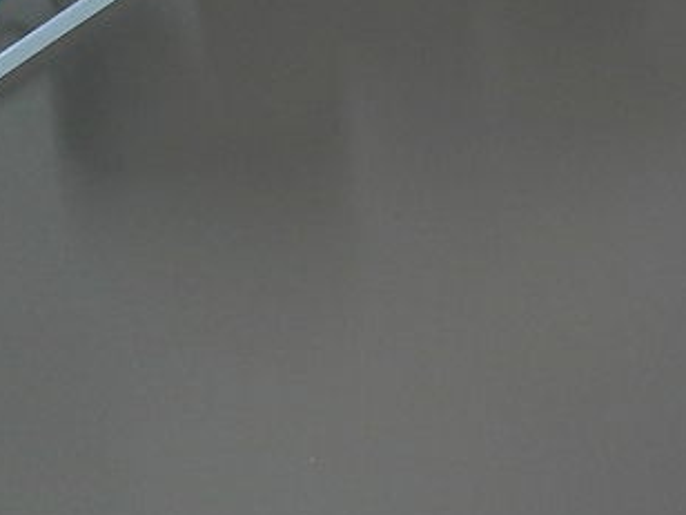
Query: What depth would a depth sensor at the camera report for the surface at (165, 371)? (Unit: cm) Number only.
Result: 41.9
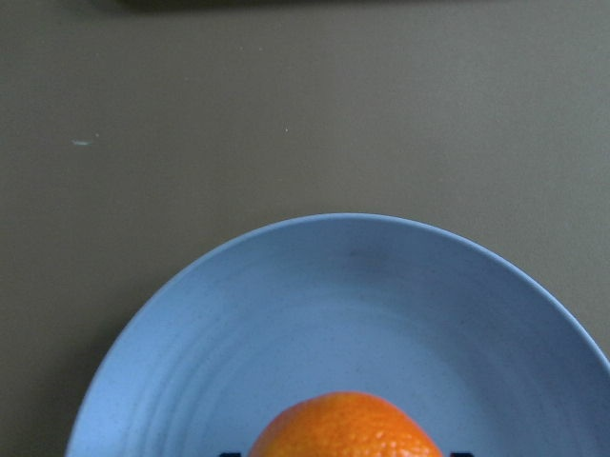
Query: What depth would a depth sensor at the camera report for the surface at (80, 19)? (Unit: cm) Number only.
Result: 27.1
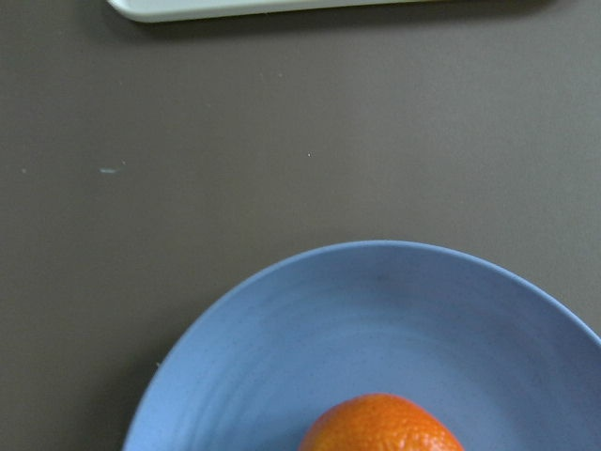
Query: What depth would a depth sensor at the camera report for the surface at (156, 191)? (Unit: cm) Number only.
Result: 24.7
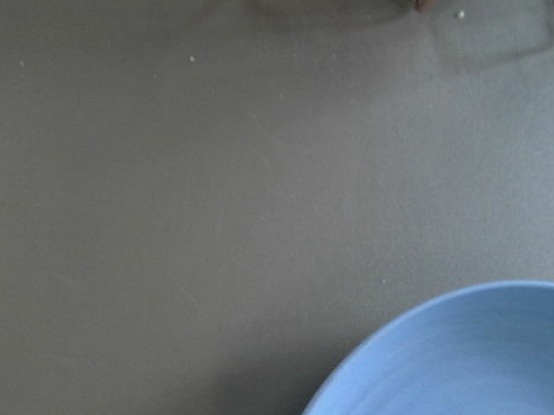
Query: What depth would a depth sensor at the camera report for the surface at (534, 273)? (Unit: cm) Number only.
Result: 25.3
